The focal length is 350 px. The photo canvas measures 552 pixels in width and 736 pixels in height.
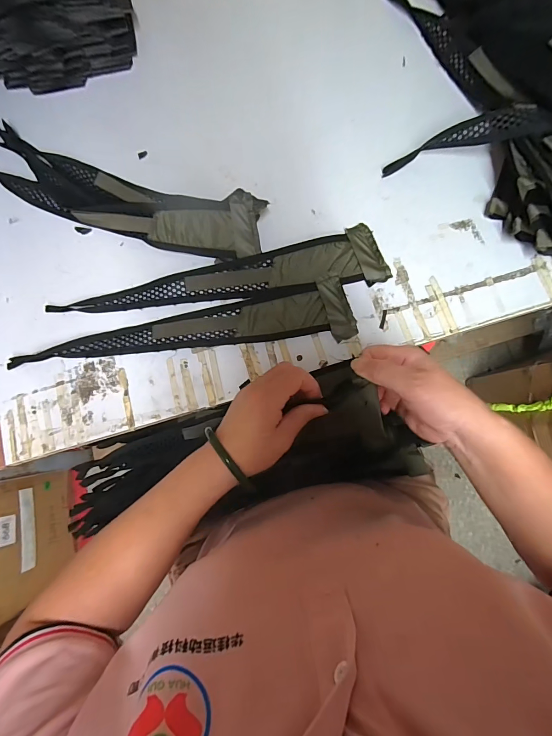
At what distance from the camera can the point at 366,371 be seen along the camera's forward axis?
31.6cm

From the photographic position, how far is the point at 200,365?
48.8cm

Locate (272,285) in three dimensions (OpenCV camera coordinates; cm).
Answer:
(-0.5, -11.7, 49.4)

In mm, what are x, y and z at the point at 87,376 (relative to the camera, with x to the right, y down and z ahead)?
(-269, 13, 496)

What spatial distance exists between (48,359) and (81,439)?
4.97 inches

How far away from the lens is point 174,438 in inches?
20.04

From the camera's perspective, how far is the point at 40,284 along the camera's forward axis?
0.53 meters

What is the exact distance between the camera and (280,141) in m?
0.54

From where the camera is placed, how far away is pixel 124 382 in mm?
491

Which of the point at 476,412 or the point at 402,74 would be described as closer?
the point at 476,412

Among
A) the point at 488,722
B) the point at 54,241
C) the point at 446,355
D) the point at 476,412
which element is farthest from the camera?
the point at 446,355

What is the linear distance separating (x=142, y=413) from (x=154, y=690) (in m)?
0.34

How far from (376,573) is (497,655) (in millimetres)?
75

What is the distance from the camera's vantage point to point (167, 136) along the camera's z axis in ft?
1.83

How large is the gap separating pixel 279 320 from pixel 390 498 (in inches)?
10.71

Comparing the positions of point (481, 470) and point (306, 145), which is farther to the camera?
point (306, 145)

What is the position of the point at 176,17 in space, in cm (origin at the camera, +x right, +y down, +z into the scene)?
(-16.8, -58.8, 58.5)

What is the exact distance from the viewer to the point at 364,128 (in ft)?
1.74

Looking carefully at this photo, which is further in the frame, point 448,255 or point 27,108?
point 27,108

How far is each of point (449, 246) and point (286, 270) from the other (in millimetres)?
232

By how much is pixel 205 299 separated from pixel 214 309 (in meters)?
0.02

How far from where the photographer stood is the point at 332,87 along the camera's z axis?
55.1cm

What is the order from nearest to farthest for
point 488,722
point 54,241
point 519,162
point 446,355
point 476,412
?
point 488,722, point 476,412, point 519,162, point 54,241, point 446,355
